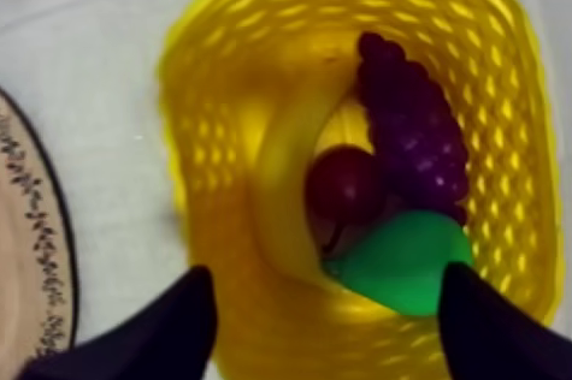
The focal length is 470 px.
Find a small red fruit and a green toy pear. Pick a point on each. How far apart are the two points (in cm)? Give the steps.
Small red fruit: pixel (343, 184), depth: about 26.1 cm
Green toy pear: pixel (404, 265), depth: about 25.0 cm
Offset across the image: about 5.4 cm
Depth offset = 26.1 - 25.0 = 1.1 cm
Straight-line distance = sqrt(offset across the image^2 + depth offset^2) = sqrt(5.4^2 + 1.1^2) = 5.5 cm
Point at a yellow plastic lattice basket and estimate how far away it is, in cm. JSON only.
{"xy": [516, 106], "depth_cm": 23.3}
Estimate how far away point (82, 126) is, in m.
0.278
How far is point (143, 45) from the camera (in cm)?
27.9
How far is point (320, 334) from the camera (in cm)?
24.9
